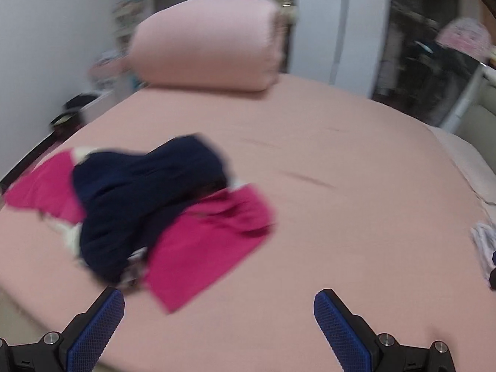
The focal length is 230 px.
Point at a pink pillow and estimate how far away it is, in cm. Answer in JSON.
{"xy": [216, 42], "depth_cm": 60.5}
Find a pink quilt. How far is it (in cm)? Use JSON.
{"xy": [375, 212], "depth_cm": 39.2}
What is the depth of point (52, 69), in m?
1.165
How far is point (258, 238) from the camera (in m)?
0.344
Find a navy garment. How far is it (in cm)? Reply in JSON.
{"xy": [132, 197], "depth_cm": 29.9}
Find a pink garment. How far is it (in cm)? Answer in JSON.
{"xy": [212, 235], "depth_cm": 32.8}
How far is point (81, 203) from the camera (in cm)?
32.8
